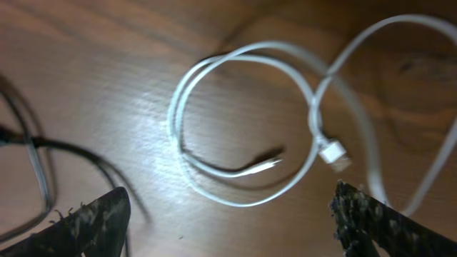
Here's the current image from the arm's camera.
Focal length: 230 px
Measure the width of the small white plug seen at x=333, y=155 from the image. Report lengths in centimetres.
1.6 centimetres
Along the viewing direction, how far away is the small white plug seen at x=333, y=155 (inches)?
6.9 inches
